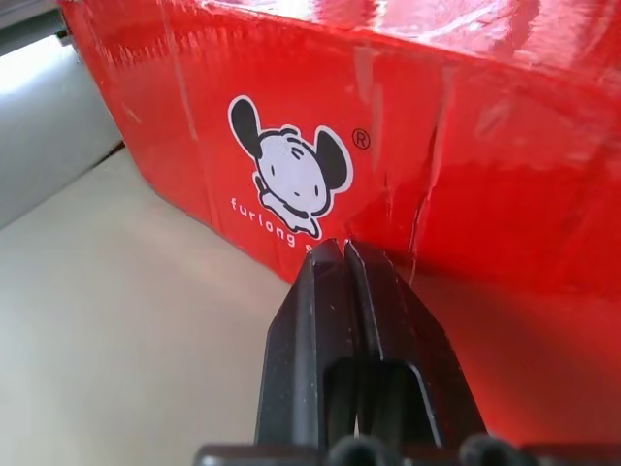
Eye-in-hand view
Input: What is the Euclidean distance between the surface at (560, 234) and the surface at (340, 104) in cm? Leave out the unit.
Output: 4.9
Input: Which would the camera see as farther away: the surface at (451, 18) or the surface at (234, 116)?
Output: surface at (234, 116)
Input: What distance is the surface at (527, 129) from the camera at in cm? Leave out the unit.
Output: 6.1
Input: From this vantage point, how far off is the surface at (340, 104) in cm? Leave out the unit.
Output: 8.0
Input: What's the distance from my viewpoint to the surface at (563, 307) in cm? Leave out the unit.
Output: 7.7
